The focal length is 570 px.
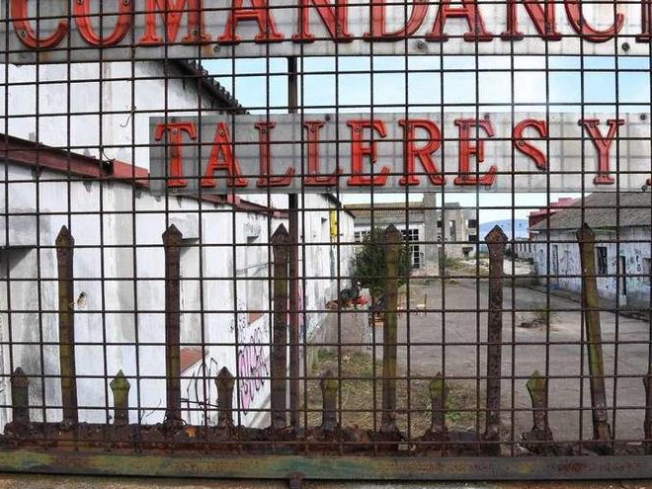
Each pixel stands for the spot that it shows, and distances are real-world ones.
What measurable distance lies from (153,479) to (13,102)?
2.42 m

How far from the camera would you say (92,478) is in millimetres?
2680

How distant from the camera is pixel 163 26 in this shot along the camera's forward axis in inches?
115

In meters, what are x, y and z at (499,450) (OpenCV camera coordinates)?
(0.79, 0.94, 2.52)

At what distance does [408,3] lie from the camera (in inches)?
97.3

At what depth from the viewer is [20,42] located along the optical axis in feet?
9.99

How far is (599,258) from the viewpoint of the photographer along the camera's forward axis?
21800 mm

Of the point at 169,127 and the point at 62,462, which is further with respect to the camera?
the point at 169,127

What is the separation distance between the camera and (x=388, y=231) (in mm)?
2536

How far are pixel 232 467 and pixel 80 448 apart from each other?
30.1 inches

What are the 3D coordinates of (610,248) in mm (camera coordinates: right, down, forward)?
(11502, 161, 22128)

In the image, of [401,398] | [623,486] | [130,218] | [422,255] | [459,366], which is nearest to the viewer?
[623,486]

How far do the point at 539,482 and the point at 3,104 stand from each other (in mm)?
3540

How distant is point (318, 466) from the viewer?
2522mm

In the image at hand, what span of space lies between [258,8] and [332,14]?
14.0 inches

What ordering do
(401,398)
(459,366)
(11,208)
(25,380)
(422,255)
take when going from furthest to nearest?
(422,255), (459,366), (401,398), (11,208), (25,380)

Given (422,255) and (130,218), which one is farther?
(422,255)

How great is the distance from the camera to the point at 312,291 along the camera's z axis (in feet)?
49.4

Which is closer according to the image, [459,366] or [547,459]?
[547,459]

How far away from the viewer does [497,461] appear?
242 cm

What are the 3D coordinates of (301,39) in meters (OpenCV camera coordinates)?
(-0.11, -0.97, 2.69)

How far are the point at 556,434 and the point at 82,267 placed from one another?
6.10 metres

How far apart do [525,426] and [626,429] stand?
1.32m
